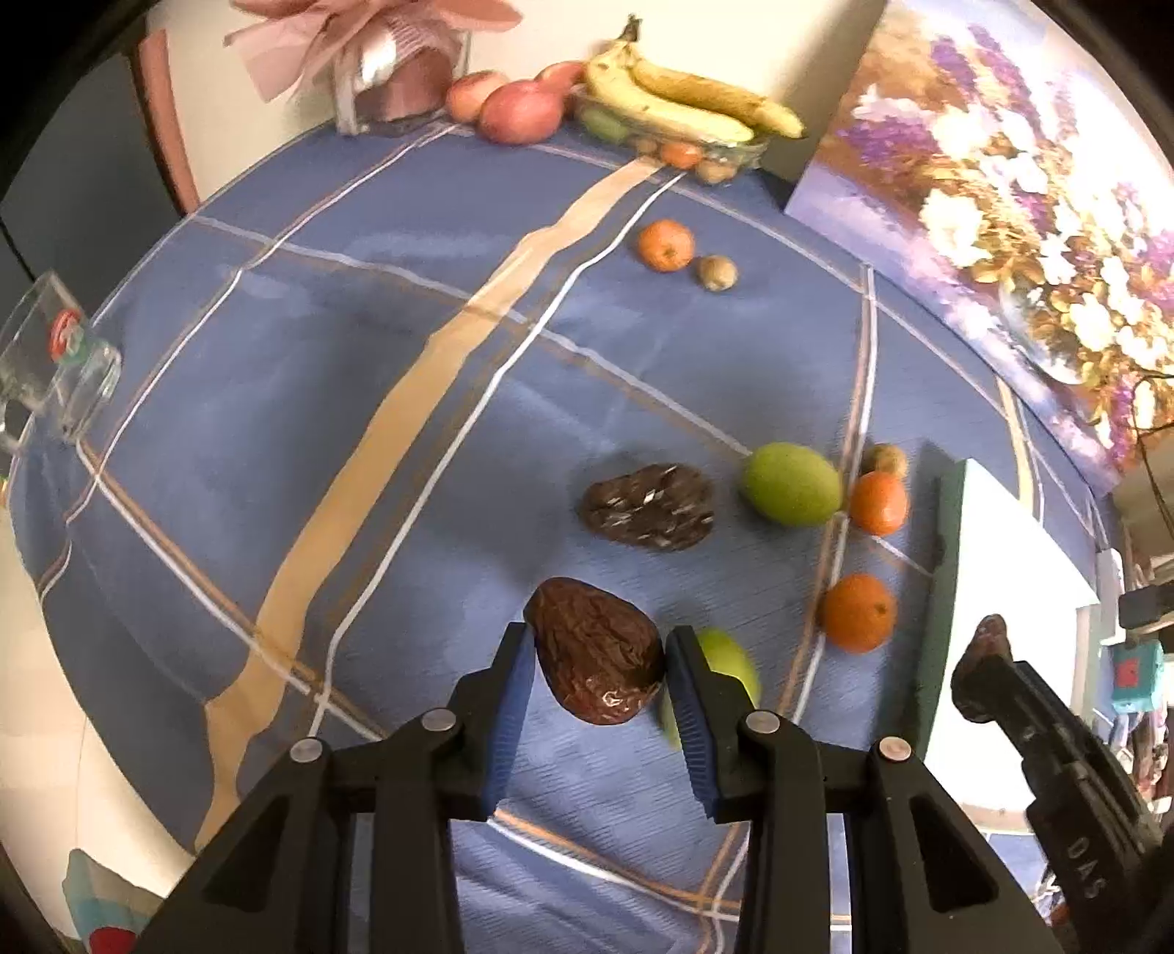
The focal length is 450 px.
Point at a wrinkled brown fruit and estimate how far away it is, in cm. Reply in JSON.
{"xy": [596, 650], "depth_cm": 10.6}
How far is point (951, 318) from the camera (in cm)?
31.7
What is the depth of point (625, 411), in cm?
22.0
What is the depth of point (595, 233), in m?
0.265
